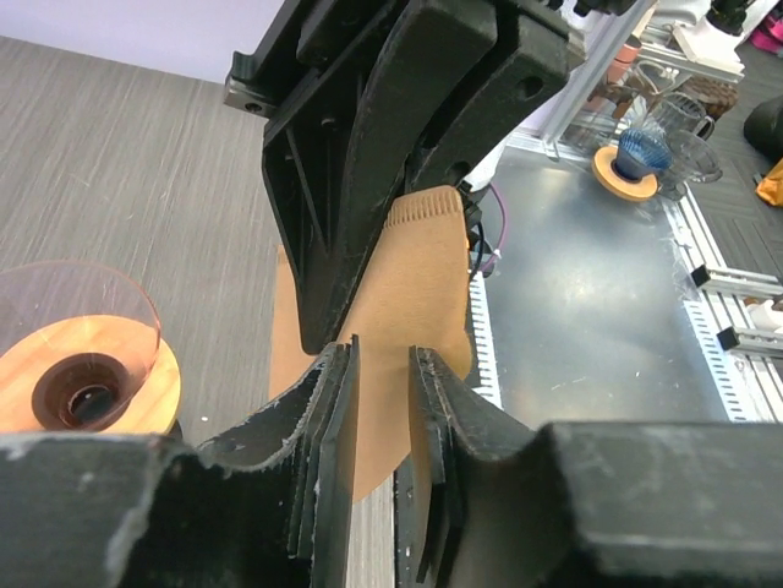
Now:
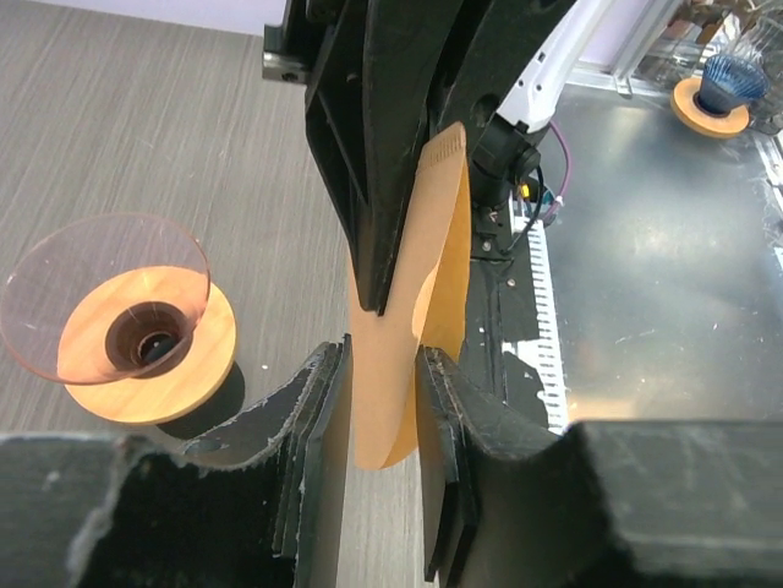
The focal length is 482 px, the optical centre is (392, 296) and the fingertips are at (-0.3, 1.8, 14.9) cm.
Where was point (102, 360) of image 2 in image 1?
[27, 419]
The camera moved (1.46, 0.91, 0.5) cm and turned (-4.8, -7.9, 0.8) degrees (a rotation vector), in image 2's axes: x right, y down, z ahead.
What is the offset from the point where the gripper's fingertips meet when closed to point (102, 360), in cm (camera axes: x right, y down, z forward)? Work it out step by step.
Match in image 1: (27, 419)
Lens distortion: small
Corrected for the turn = (27, 419) rotated by (4.8, 7.9, -0.8) degrees = (128, 372)
Disparity in x = 128 - 102 = 26 px
Pixels from centre = 128 - 392 = -264 px
Depth = (focal length * move right - pixels from centre * move ahead) / disparity = (482 * 1.46 - (-264) * 0.5) / 26 = (703.72 - (-132)) / 26 = 835.72 / 26 = 32.1 cm
Right of the camera ≈ -19.5 cm
Down from the camera ≈ 4.3 cm
Offset = (right, down, depth) - fingertips = (-19.5, 4.3, 32.1) - (-0.3, 1.8, 14.9) = (-19.2, 2.5, 17.2) cm
Between the fingers? no
